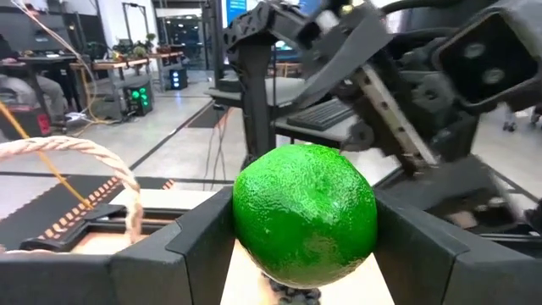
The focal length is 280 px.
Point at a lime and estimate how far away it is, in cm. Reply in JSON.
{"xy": [305, 215], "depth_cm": 7.6}
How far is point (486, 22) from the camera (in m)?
0.151
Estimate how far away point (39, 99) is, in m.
3.507
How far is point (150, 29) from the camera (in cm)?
496.6
